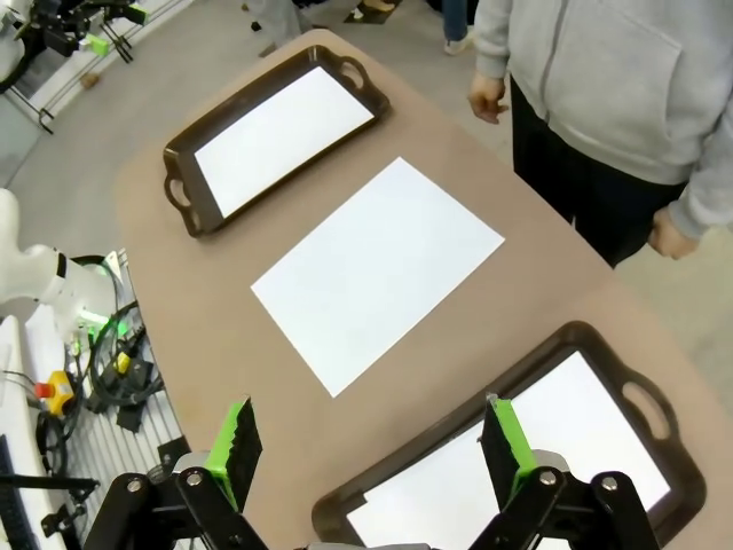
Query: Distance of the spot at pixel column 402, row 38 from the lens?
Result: That's 197 cm.
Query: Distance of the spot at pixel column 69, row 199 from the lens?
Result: That's 231 cm.
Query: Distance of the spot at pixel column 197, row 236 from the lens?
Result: That's 61 cm.
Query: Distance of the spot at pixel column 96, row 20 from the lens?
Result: That's 38 cm.
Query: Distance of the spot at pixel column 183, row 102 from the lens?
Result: That's 230 cm.
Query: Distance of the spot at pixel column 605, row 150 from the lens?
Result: That's 48 cm.
